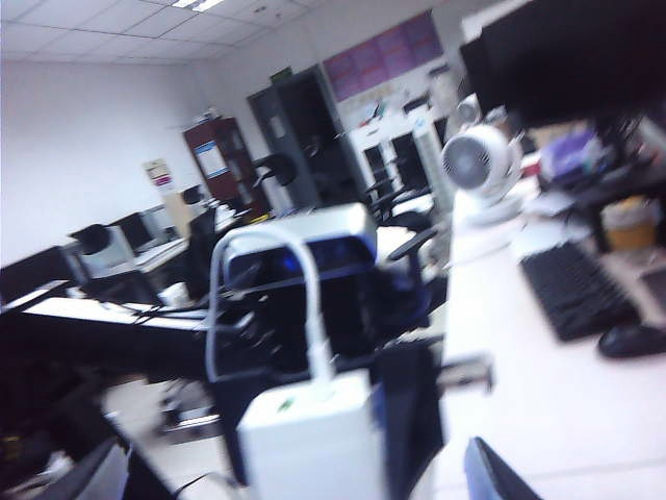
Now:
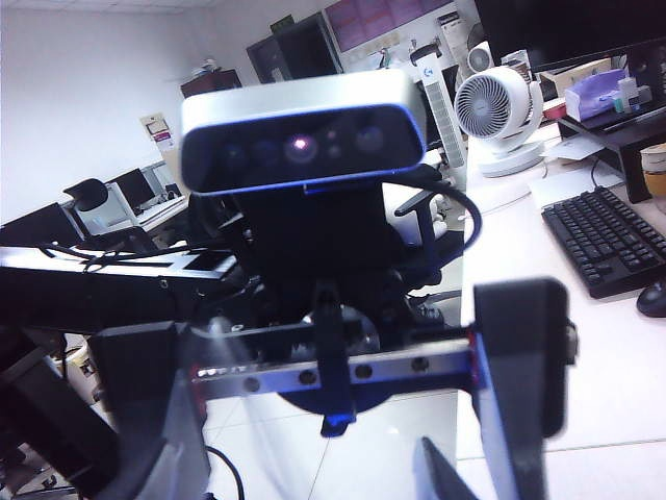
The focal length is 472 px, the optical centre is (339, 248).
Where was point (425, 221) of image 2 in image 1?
[415, 267]
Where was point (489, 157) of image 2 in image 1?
[473, 208]
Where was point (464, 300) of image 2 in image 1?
[445, 346]
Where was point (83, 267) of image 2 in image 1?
[133, 319]
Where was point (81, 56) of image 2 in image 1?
[88, 105]
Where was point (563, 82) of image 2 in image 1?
[542, 137]
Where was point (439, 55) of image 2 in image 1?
[430, 106]
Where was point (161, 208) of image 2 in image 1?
[159, 251]
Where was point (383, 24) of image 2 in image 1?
[377, 76]
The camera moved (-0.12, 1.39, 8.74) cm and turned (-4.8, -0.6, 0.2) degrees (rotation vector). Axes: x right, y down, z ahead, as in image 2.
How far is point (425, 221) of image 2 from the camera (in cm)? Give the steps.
Match in image 1: (415, 267)
Lens distortion: small
Corrected for the turn = (415, 267) rotated by (4.8, 0.6, -0.2) degrees = (420, 227)
Shift in y = 227 − 221 = 6 px, too small to triangulate
Estimated depth ≈ 165.0 cm
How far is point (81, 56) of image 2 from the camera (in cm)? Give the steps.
Match in image 1: (88, 105)
Lens distortion: small
Corrected for the turn = (88, 105) rotated by (4.8, 0.6, -0.2) degrees = (86, 62)
Shift in y = 62 − 56 = 6 px, too small to triangulate
Estimated depth ≈ 388.7 cm
